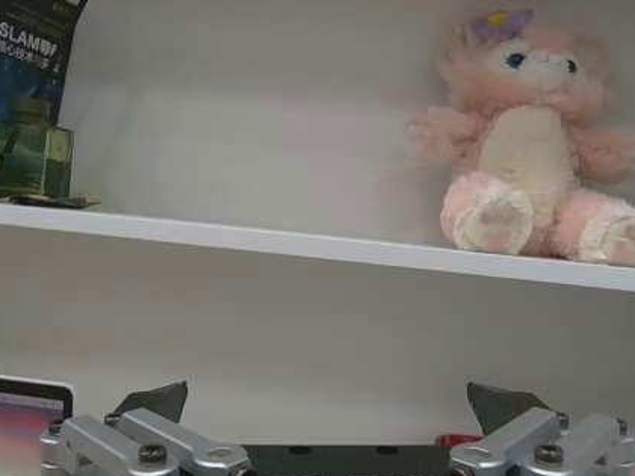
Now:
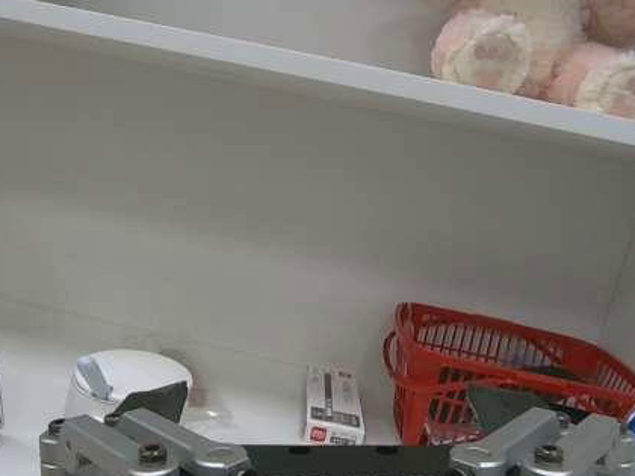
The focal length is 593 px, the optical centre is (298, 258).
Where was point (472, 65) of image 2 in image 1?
[480, 230]
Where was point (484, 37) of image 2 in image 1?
[487, 206]
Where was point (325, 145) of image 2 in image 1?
[348, 290]
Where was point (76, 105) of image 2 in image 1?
[113, 273]
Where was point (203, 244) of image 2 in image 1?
[240, 393]
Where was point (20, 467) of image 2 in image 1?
out of view
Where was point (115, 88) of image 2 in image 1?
[148, 255]
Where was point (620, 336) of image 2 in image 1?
out of view
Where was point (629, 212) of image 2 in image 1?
out of view
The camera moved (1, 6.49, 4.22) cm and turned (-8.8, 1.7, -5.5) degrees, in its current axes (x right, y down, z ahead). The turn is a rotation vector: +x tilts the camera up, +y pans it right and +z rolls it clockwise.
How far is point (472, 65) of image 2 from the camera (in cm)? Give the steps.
In image 1: (480, 230)
Lens distortion: small
Without the rotation = (480, 230) rotated by (8.8, -1.7, 5.5) degrees = (470, 155)
Disparity in y = 155 − 65 = 90 px
Pixels from centre = 155 − 258 = -103 px
Depth = (focal length × move down − pixels from centre × move ahead) / disparity = (593 × 6.49 − (-103) × 4.22) / 90 = (3848.57 − (-434.66)) / 90 = 4283.23 / 90 = 47.6 cm
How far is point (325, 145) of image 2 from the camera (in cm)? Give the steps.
In image 1: (348, 290)
Lens distortion: small
Without the rotation = (348, 290) rotated by (8.8, -1.7, 5.5) degrees = (332, 203)
Disparity in y = 203 − 145 = 58 px
Pixels from centre = 203 − 258 = -55 px
Depth = (focal length × move down − pixels from centre × move ahead) / disparity = (593 × 6.49 − (-55) × 4.22) / 58 = (3848.57 − (-232.1)) / 58 = 4080.67 / 58 = 70.4 cm
